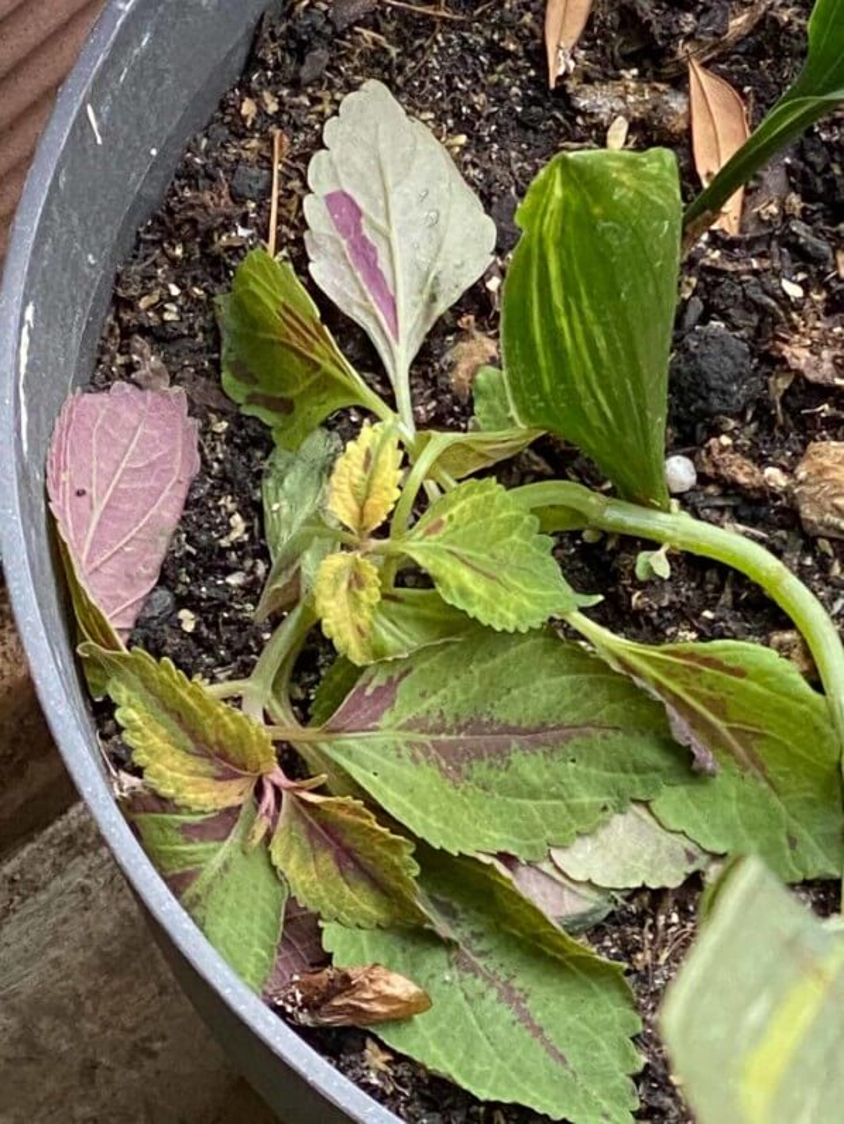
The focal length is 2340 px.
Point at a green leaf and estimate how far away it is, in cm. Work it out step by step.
Location: (503, 742)
Endpoints: (325, 734), (683, 753)
Size in the image = √((683 - 325)² + (753 - 734)²) = 359 px
Actual size ≈ 6.5 cm
Distance from the camera = focal length × actual size / size in the image = 2340 × 6.5 / 359 = 42.4 cm
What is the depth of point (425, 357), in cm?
47.5
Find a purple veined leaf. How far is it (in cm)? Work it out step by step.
Location: (393, 227)
Endpoints: (367, 83), (404, 413)
Size in the image = √((404 - 367)² + (413 - 83)²) = 332 px
Actual size ≈ 6.6 cm
Distance from the camera = focal length × actual size / size in the image = 2340 × 6.6 / 332 = 46.5 cm
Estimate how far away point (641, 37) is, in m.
0.50
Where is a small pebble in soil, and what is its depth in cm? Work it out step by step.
Location: (712, 374)
Endpoints: (697, 419), (724, 327)
Size in the image = √((724 - 697)² + (419 - 327)²) = 96 px
Actual size ≈ 1.9 cm
Distance from the camera = focal length × actual size / size in the image = 2340 × 1.9 / 96 = 46.3 cm
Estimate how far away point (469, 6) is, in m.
0.50
